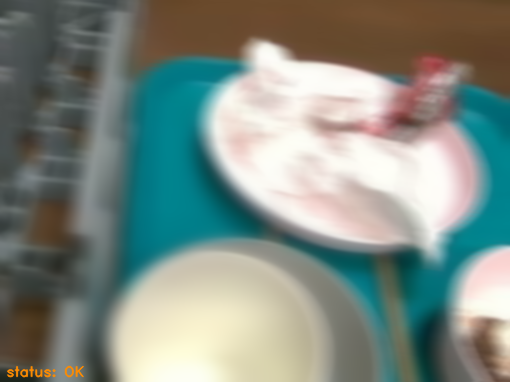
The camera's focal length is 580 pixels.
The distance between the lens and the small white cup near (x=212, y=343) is 217 mm.
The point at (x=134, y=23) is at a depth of 367 mm.
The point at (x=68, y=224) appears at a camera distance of 336 mm.
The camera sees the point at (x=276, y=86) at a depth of 406 mm.
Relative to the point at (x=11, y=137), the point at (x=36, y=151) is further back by 68 mm.
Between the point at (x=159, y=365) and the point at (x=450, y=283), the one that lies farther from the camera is the point at (x=450, y=283).
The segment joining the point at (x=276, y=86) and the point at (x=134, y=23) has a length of 105 mm.
